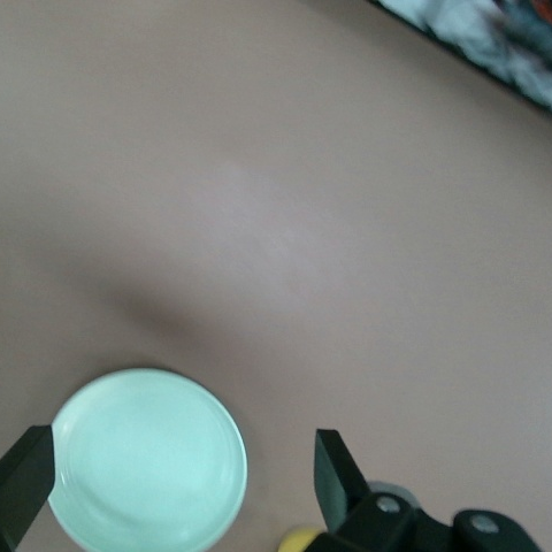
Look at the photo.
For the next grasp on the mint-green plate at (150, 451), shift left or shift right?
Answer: Left
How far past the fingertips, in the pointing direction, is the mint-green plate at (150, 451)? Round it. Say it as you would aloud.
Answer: Twenty-seven centimetres
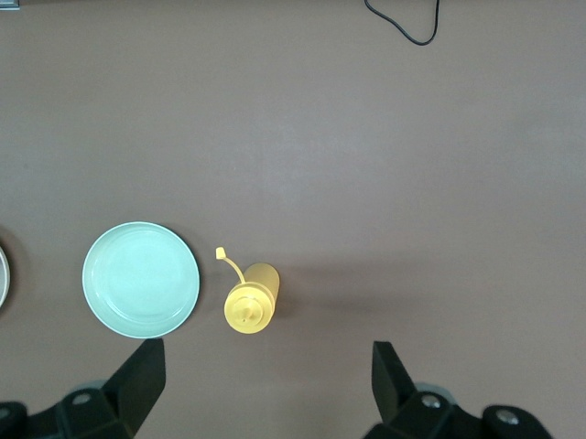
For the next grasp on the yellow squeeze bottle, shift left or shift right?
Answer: Left
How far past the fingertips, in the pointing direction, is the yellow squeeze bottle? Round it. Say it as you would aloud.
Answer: Twenty-seven centimetres
